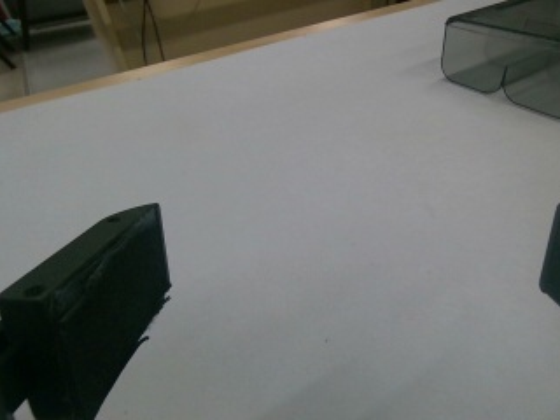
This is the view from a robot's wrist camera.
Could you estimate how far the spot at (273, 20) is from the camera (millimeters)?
1611 millimeters
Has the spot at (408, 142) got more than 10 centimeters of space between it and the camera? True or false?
true
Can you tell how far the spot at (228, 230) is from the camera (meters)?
0.199 meters
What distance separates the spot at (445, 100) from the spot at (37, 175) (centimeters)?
29.6 centimeters
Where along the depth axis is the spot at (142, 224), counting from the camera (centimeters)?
8.3 centimeters
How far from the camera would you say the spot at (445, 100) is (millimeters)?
288 millimeters
